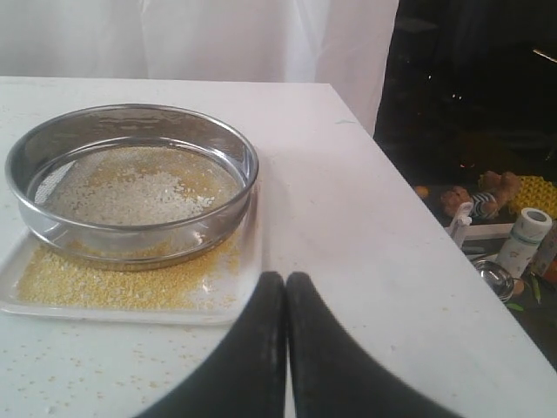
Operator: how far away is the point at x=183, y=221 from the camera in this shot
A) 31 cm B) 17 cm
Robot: A
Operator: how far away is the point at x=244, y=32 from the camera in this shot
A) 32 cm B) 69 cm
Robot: B
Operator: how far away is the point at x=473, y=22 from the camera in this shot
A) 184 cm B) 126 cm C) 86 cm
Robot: A
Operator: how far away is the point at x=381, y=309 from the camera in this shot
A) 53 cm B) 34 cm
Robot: B
